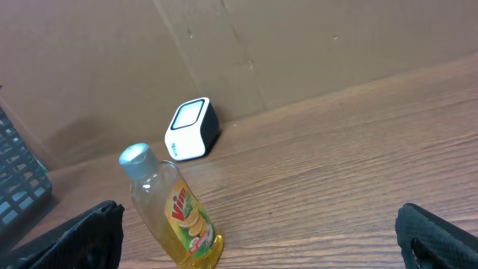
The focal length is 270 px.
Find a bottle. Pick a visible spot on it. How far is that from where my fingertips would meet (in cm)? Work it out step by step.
Where the fingertips would meet: at (265, 216), depth ≈ 9.5 cm
Bottle: at (174, 215), depth ≈ 28.1 cm
Ahead = object depth - fingertip depth = 28.1 - 9.5 = 18.6 cm
Right of the fingertips ≈ -9.5 cm
Down from the fingertips ≈ 6.8 cm
Total distance = sqrt(ahead^2 + right^2 + down^2) = sqrt(18.6^2 + (-9.5)^2 + 6.8^2) = 22.0 cm
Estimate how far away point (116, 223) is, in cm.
9.1
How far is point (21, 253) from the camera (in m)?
0.06
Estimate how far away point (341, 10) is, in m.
0.54
